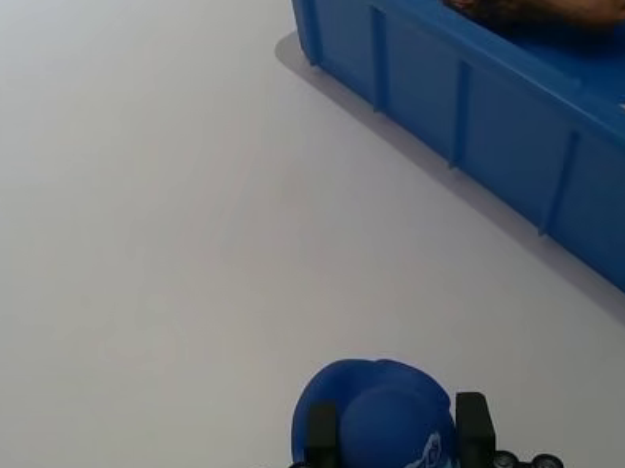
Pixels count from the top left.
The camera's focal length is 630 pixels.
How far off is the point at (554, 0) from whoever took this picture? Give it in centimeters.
Depth: 26.2 centimeters.
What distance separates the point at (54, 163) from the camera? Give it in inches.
Maybe 10.8 inches.
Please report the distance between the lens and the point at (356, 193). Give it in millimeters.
Approximately 255 millimeters.
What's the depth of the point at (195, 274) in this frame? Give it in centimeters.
Depth: 23.8 centimeters.
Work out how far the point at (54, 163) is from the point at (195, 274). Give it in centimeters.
Looks like 8.8 centimeters.
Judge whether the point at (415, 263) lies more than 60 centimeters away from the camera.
Nope
